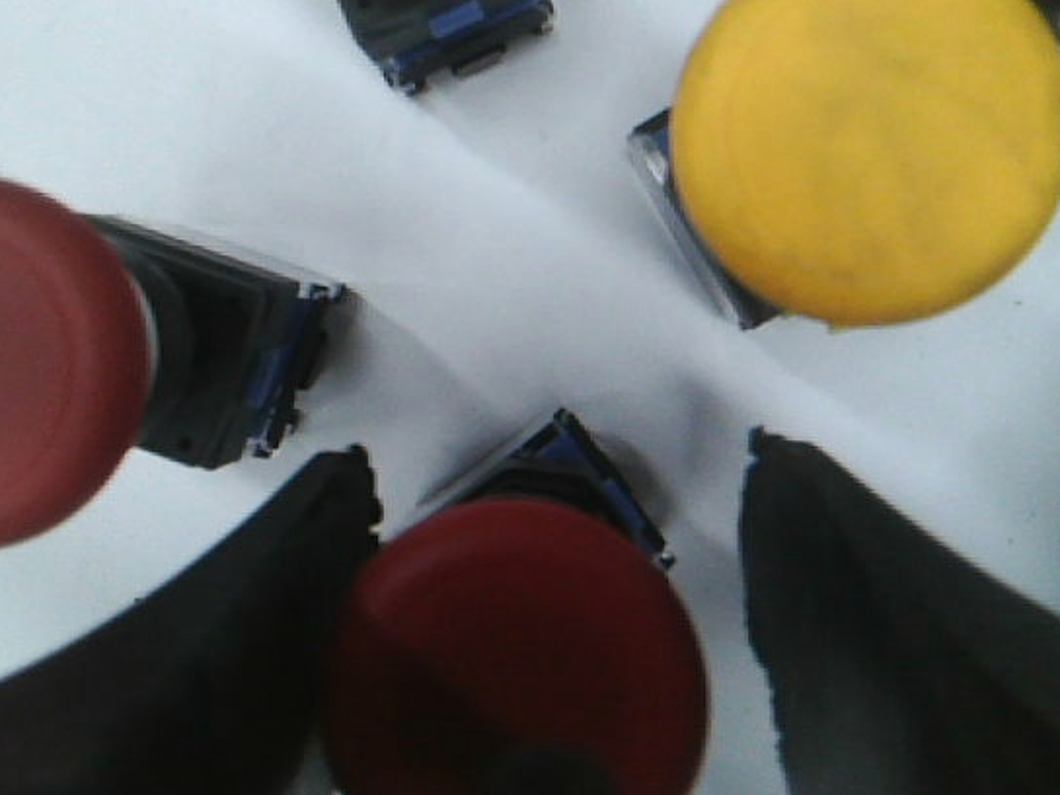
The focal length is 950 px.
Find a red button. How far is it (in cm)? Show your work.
Position in the image: (39, 373)
Opposite edges: (39, 193), (39, 530)
Apparent size = 530 − 193 = 337 px
True size ≈ 3.4 cm
Distance = focal length × true size / apparent size = 950 × 3.4 / 337 = 9.6 cm
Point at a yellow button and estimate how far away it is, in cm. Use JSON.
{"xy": [871, 127], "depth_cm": 9.1}
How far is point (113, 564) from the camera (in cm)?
17.1
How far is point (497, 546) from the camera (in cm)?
9.2
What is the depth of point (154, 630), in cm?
7.8
